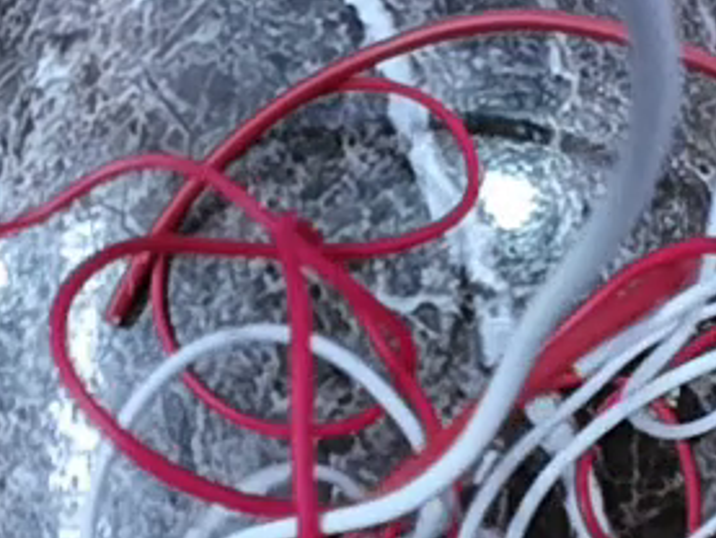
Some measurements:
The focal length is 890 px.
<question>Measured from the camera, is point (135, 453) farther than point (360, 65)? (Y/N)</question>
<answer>N</answer>
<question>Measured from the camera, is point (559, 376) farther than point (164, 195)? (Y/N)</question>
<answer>N</answer>
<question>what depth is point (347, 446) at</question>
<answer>124 mm</answer>
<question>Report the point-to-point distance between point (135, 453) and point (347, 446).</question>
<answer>29 mm</answer>
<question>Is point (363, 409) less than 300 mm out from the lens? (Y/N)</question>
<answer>Y</answer>
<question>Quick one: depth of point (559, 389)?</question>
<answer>121 mm</answer>
